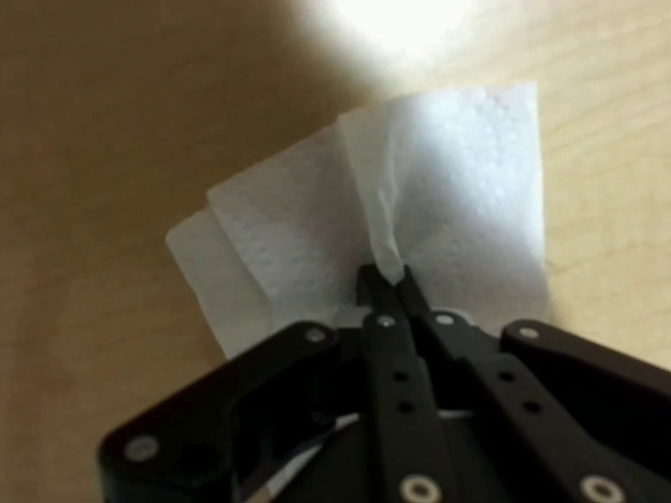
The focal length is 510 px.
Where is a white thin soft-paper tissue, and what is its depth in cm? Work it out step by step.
Location: (469, 188)
Edges: (166, 240), (542, 203)
Apparent size = √((542 − 166)² + (240 − 203)²) = 378 px
Real size ≈ 12.4 cm
Depth = focal length × real size ÷ apparent size = 510 × 12.4 ÷ 378 = 16.7 cm
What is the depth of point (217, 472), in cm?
8.7
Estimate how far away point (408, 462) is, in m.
0.073
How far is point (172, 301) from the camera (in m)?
0.171
